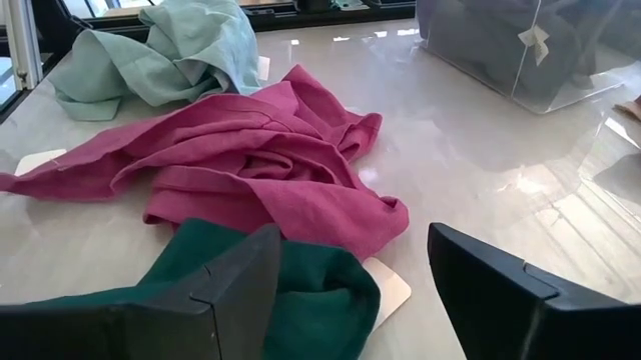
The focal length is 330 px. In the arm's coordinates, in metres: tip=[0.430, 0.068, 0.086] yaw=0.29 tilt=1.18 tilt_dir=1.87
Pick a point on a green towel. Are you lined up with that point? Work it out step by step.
Green towel: at (299, 299)
Where the gripper would land if lowered vertically: (354, 326)
Offset right in the picture ≈ -0.026 m
Offset up in the picture ≈ 0.010 m
Picture right, in the arm's axes = (cos(yaw), sin(yaw)) = (cos(0.29), sin(0.29)) = (0.958, 0.286)
Picture up, in the arm's axes = (-sin(yaw), cos(yaw)) = (-0.286, 0.958)
Move = offset right × picture right + offset up × picture up = -0.026 × (0.958, 0.286) + 0.010 × (-0.286, 0.958) = (-0.028, 0.002) m
Goal = tip + move = (0.430, 0.068) + (-0.028, 0.002) = (0.402, 0.070) m
Distance to move = √((-0.028)² + 0.002²) = 0.028 m
Lined up (within 0.02 m)? 0.028 ≥ 0.02, so no
